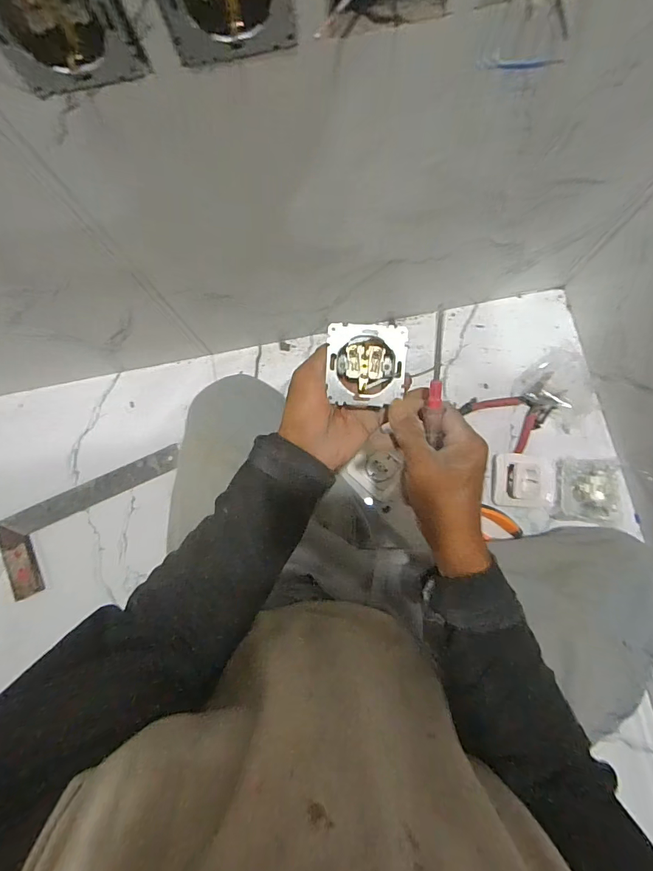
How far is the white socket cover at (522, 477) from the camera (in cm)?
62.1
